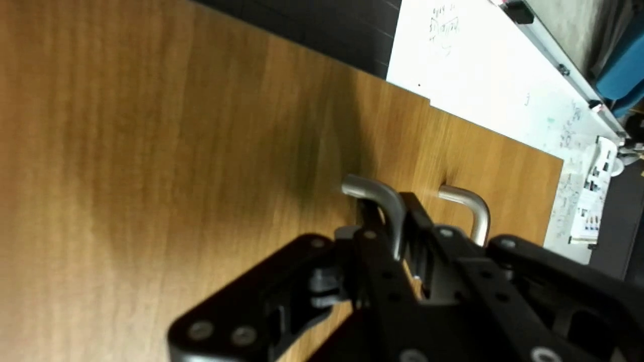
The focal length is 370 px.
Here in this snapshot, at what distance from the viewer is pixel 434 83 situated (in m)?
1.156

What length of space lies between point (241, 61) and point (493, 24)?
1478 mm

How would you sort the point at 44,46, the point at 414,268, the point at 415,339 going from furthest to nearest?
the point at 414,268 → the point at 44,46 → the point at 415,339

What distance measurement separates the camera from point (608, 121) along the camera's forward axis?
128.31 inches

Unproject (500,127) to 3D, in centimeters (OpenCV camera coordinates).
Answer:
(78.4, -23.9, 162.9)

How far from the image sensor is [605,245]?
4014 millimetres

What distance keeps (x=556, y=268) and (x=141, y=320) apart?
135mm

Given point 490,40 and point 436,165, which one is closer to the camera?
point 436,165

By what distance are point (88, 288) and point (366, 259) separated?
0.087 m

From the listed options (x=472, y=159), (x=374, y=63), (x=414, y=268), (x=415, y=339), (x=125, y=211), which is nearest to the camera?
(x=415, y=339)

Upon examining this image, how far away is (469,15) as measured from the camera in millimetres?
1213

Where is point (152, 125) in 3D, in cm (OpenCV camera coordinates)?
(-5.5, -1.8, 11.9)

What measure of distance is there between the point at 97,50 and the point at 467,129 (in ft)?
0.752

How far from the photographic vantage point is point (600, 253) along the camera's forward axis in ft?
13.149

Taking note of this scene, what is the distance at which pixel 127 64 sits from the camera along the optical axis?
4.36 inches

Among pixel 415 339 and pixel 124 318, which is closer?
pixel 415 339

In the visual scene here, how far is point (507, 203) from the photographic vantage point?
13.83 inches

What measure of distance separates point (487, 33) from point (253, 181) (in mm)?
1443

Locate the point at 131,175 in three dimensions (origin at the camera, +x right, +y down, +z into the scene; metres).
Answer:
(-0.061, -0.002, 0.117)

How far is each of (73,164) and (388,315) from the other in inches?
3.78

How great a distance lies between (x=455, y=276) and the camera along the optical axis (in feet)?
0.334

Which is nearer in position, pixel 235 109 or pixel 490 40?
pixel 235 109

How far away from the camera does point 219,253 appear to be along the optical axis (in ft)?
0.472
